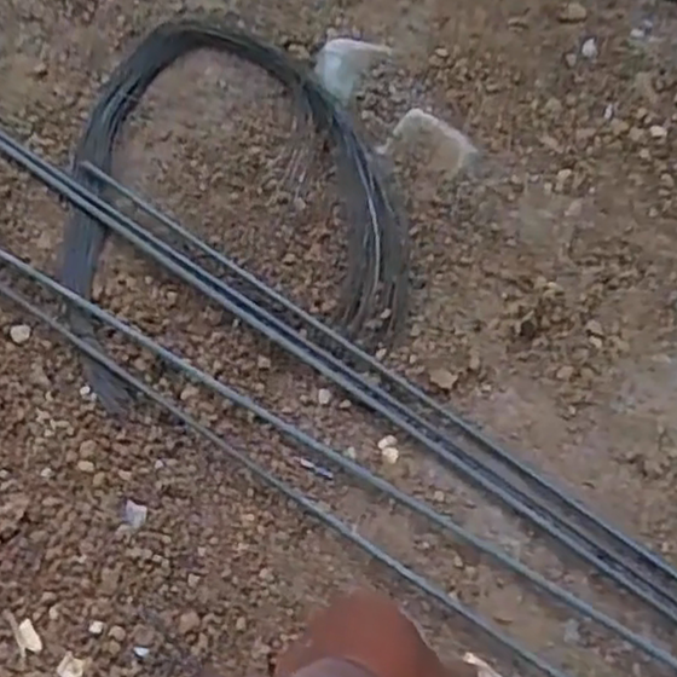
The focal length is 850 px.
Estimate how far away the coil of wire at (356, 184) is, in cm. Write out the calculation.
Edge pixels: (122, 62), (122, 404)
Actual size ~ 29.9 cm
Size in pixels = 404 - 62 = 342 px
Distance from the camera = focal length * actual size / size in pixels = 850 * 29.9 / 342 = 74.3 cm
